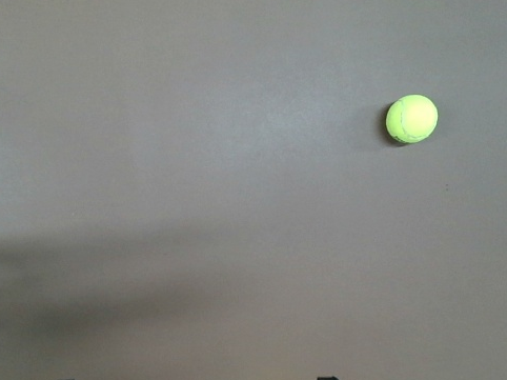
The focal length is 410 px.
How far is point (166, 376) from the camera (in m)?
0.675
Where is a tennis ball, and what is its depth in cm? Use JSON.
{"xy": [412, 114], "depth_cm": 55.7}
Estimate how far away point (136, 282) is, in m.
0.647
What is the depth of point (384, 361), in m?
0.675
